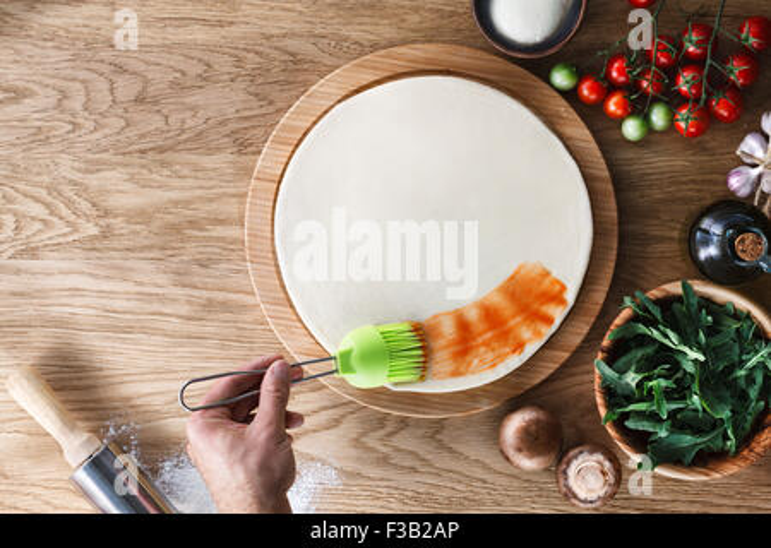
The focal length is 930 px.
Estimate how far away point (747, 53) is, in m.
0.857
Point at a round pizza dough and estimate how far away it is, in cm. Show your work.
Location: (422, 185)
Opposite edges: (274, 237), (579, 175)
Apparent size = sqrt((579 - 274)^2 + (237 - 175)^2) = 311 px
True size: about 28.1 cm
Depth = focal length * true size / apparent size = 930 * 28.1 / 311 = 84.0 cm
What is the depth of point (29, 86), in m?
0.869
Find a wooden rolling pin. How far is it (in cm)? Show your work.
Location: (88, 452)
Opposite edges: (11, 374), (148, 512)
Apparent size = sqrt((148 - 11)^2 + (512 - 374)^2) = 194 px
True size: about 17.7 cm
Depth = focal length * true size / apparent size = 930 * 17.7 / 194 = 84.9 cm
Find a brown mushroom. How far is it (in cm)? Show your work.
Location: (531, 439)
Opposite edges: (511, 413), (552, 463)
Apparent size = sqrt((552 - 511)^2 + (463 - 413)^2) = 65 px
True size: about 5.8 cm
Depth = focal length * true size / apparent size = 930 * 5.8 / 65 = 83.0 cm
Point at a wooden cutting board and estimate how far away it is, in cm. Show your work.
Location: (406, 69)
Opposite edges: (273, 134), (602, 302)
Apparent size = sqrt((602 - 273)^2 + (302 - 134)^2) = 369 px
True size: about 33.6 cm
Depth = focal length * true size / apparent size = 930 * 33.6 / 369 = 84.7 cm
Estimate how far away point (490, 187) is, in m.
0.840
